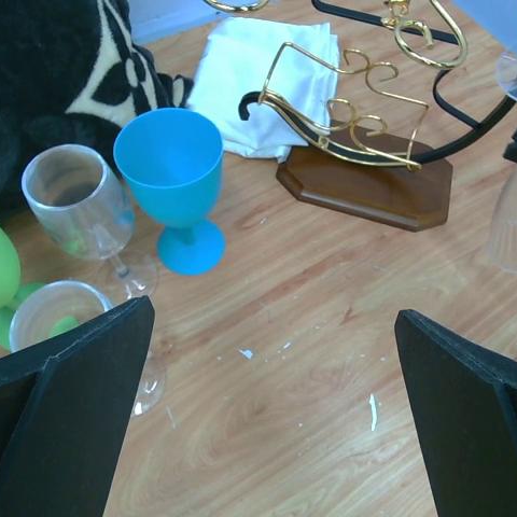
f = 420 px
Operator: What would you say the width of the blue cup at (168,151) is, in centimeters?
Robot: Best guess: 7.1 centimeters.
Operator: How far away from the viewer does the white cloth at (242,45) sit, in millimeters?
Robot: Maybe 605 millimeters.
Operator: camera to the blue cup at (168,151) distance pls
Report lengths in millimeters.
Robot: Roughly 377 millimeters from the viewpoint.
